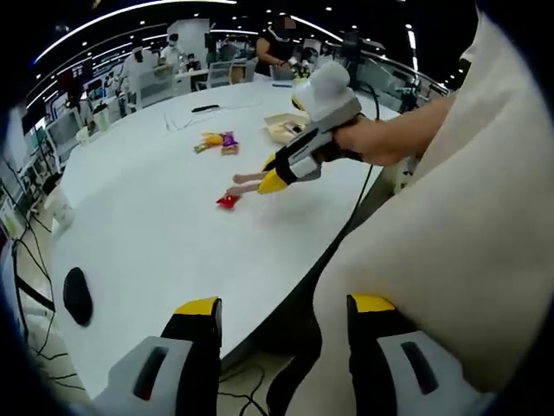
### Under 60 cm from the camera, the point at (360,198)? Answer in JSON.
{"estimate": true}

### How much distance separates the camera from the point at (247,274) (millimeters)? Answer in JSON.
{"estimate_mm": 228}

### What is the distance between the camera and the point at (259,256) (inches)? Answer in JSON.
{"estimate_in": 9.7}

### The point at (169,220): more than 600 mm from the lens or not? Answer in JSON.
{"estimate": false}

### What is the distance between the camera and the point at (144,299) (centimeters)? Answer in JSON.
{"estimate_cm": 17.5}

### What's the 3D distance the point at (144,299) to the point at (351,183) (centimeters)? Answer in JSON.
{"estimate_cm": 44.2}

